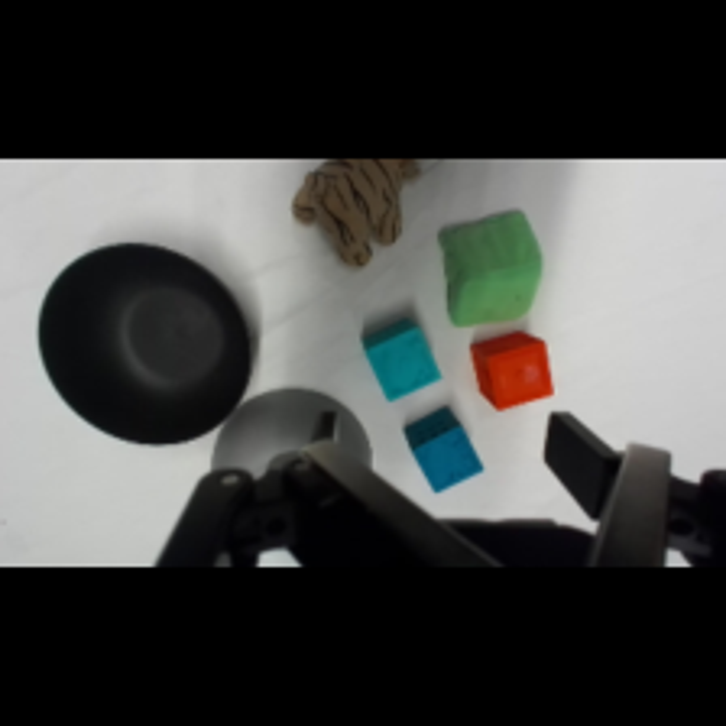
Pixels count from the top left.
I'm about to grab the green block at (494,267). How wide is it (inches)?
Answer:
Just about 3.3 inches.
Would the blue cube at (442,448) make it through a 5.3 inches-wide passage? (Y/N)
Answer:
Y
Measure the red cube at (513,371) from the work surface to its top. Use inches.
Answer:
I'd say 2.0 inches.
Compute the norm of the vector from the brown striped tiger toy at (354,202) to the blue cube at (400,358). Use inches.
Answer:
Looks like 5.7 inches.
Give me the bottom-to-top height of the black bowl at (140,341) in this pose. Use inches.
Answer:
I'd say 2.1 inches.
